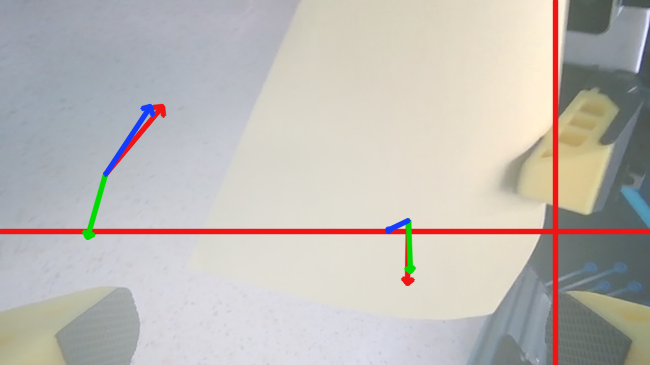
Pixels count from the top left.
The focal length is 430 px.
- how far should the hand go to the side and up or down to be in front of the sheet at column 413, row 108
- 2.5 centimetres right; 1.7 centimetres up
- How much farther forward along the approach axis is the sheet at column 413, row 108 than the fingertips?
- about 7.5 centimetres
